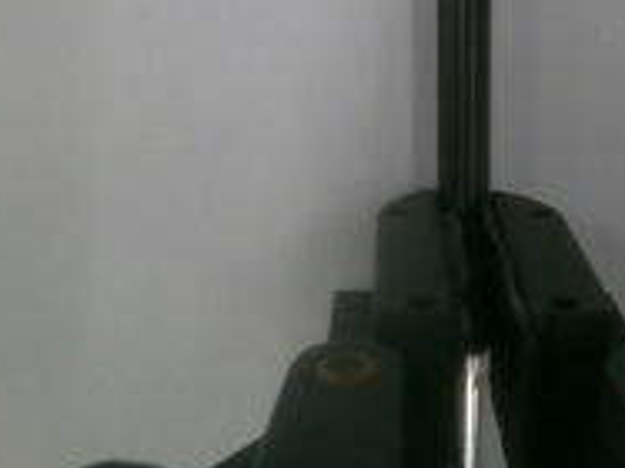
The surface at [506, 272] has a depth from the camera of 3 in.
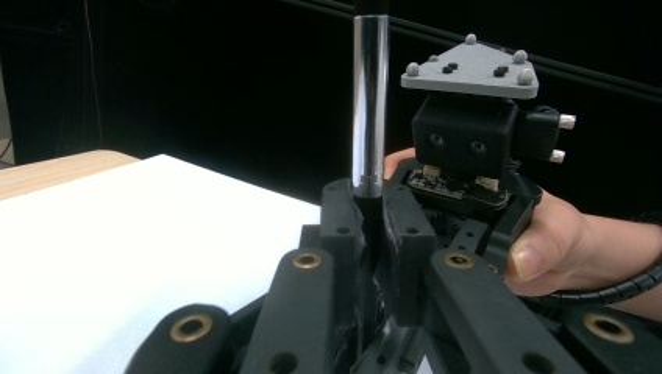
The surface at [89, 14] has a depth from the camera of 43 in.
